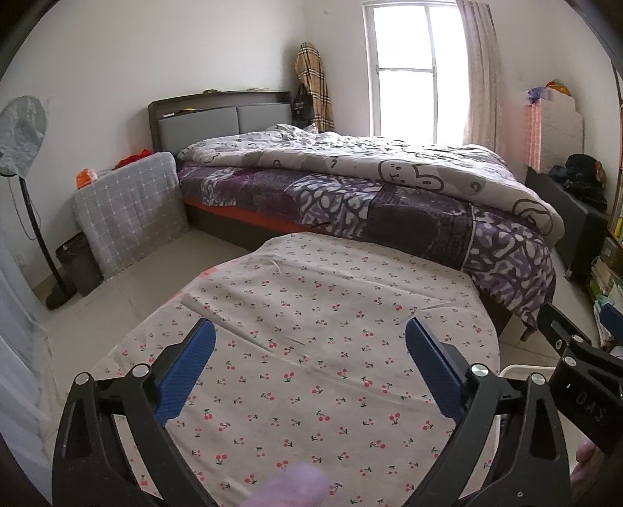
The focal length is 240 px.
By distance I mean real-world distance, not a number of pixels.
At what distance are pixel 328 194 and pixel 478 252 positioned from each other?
1.454 feet

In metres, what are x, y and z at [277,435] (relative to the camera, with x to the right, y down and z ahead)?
(-0.041, 0.217, 0.229)

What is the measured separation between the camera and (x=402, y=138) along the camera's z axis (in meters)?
2.328

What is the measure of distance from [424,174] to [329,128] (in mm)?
2348

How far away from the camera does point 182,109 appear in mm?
1358

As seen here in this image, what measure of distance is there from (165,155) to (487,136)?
2625mm

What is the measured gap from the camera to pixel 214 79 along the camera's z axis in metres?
1.521

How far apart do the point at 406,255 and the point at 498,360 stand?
0.319 meters

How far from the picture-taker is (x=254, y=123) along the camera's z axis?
190.1 cm

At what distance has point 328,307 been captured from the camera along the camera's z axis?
41.4 cm

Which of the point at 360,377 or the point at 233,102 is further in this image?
the point at 233,102

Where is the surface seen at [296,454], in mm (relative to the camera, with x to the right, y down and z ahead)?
(-17, 229, 206)

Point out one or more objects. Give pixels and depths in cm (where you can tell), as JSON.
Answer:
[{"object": "black bin", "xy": [78, 263]}, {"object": "fan", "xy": [19, 137]}, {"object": "cherry-print cloth", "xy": [312, 312], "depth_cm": 40.7}, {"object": "grey covered stand", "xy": [128, 210], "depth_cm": 100.0}, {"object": "purple cover", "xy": [369, 194], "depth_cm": 64.3}]

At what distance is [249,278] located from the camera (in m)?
0.490

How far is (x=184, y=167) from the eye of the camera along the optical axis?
1396 millimetres

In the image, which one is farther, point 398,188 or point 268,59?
point 268,59

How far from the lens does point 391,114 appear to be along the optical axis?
7.364 feet

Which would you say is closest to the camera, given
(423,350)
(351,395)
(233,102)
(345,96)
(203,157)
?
(423,350)
